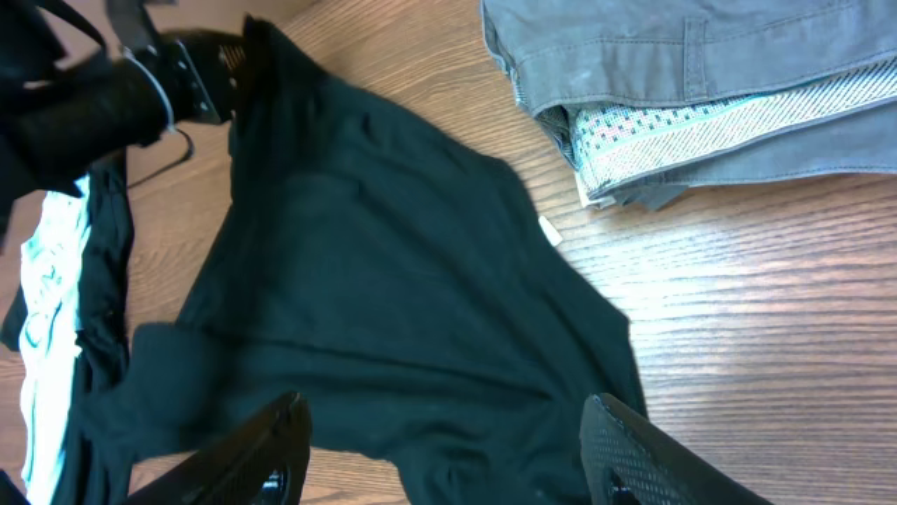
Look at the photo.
(1) How much more must the gripper move forward for its fingers to be level with the black garment at <390, 299>, in centimeters? A rough figure will do.
Solution: 30 cm along the approach axis.
(2) how much to nudge the hand left or right for the grey garment at <586, 54>
In centimeters, please. A rough figure will do.
Solution: For the grey garment at <586, 54>: 8 cm right.
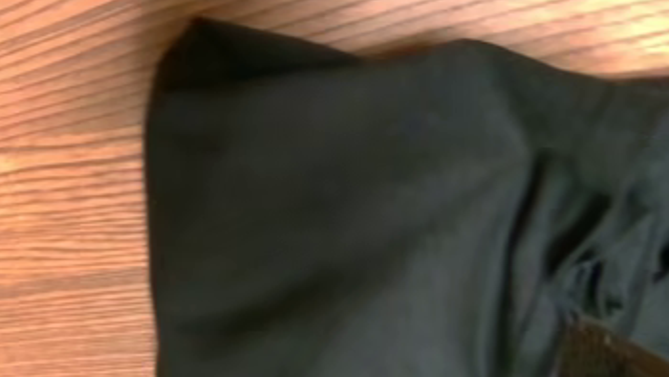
(3) How much more must the gripper move forward for its fingers to be level with the black garment at <452, 198>, in centimeters? A rough figure will do.
Solution: 14 cm along the approach axis.
(4) how much to nudge the hand left or right for the black garment at <452, 198>
In centimeters, please. A rough figure will do.
Solution: For the black garment at <452, 198>: 8 cm right.
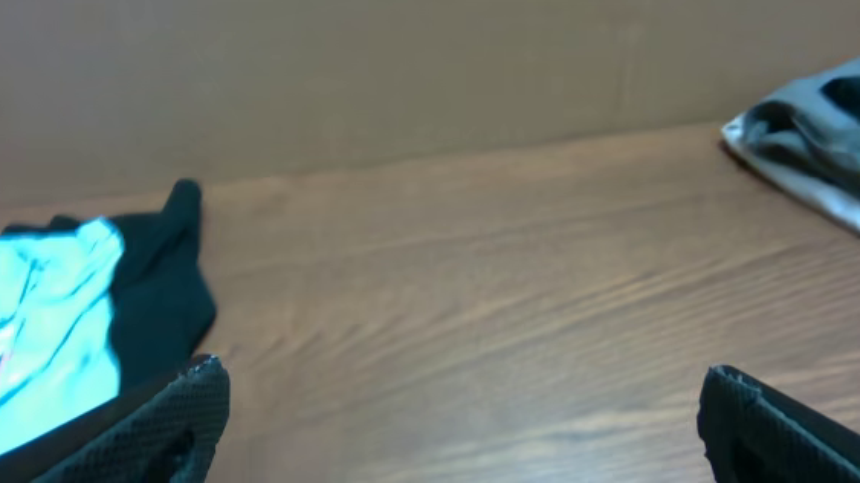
(5) How much more must the gripper move forward for its fingers to be level with the black cloth at <158, 289>, in centimeters? A rough figure will do.
Solution: 26 cm along the approach axis.
(6) how much to nudge the hand left or right for the black cloth at <158, 289>
In centimeters, please. A rough figure will do.
Solution: For the black cloth at <158, 289>: 26 cm left.
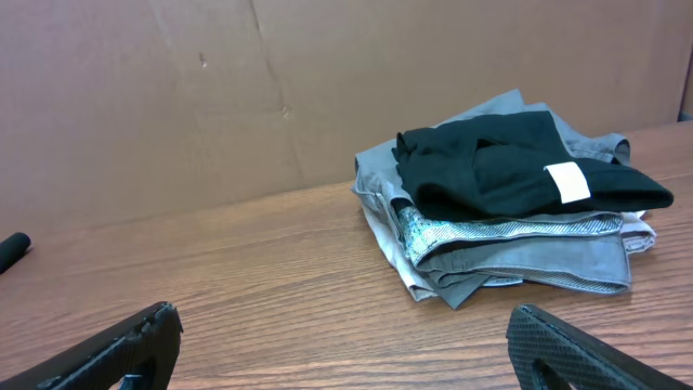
(7) How much more must the gripper move forward for its fingers to be level with the cloth at <376, 187>, in centimeters? A rough figure will do.
Solution: 27 cm along the approach axis.
(8) how much to nudge the hand left or right for the black garment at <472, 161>
In centimeters, please. A rough figure will do.
Solution: For the black garment: 13 cm right.
